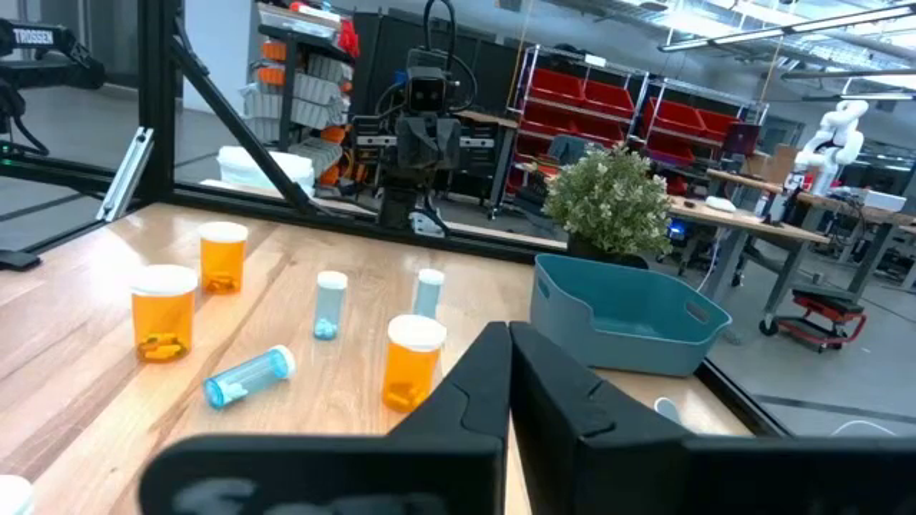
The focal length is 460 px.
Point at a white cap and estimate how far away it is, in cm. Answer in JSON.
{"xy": [418, 334], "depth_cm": 35.4}
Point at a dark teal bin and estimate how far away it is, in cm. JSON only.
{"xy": [631, 321], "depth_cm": 61.0}
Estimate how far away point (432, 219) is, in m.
0.797
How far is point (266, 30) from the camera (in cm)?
271.9
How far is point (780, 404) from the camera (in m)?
2.271
